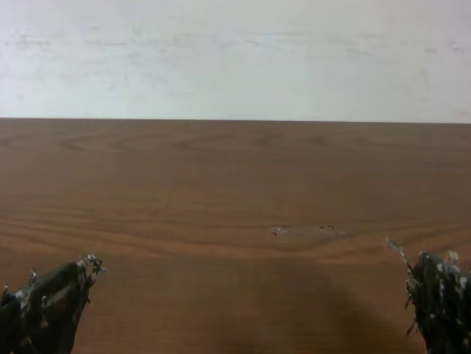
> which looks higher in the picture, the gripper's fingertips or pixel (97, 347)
the gripper's fingertips
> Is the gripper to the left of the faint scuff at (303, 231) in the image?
yes
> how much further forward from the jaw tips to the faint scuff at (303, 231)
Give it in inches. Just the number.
8.9
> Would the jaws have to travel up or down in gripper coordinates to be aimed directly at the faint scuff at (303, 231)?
down
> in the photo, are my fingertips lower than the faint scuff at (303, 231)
yes
